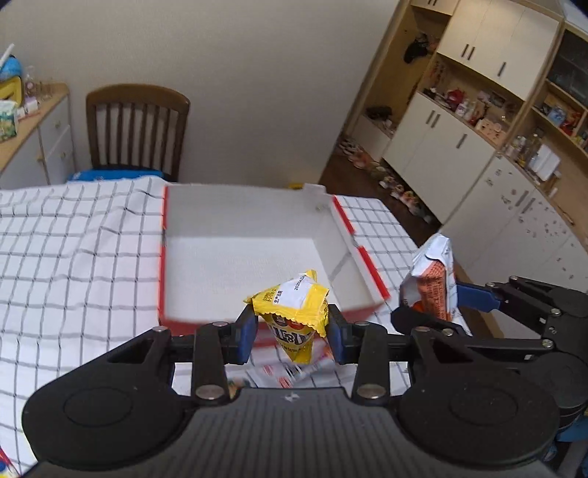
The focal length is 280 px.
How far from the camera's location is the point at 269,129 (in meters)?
1.16

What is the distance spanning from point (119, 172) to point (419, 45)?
9.983 ft

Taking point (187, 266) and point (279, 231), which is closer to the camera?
point (187, 266)

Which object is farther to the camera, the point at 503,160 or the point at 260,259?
the point at 503,160

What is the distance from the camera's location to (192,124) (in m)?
1.01

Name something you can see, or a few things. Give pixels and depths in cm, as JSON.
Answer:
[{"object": "yellow packet", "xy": [294, 316], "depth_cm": 13.2}, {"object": "white box", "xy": [235, 254], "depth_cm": 43.9}, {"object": "checked tablecloth", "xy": [74, 250], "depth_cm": 33.2}]

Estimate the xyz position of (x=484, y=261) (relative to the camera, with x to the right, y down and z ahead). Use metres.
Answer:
(1.440, 0.119, 1.670)

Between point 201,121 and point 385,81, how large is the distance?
2443 mm

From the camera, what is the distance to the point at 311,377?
1.108 feet

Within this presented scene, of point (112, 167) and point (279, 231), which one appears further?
point (112, 167)

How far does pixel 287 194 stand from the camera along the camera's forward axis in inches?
16.74

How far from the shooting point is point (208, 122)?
40.86 inches

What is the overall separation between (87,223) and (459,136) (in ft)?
7.67

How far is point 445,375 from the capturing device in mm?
60

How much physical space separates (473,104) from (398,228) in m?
2.19

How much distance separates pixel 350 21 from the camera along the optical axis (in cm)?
84.7

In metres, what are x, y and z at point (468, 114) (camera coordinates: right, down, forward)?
(1.608, -1.189, 1.897)

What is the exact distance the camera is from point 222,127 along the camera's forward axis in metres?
1.08
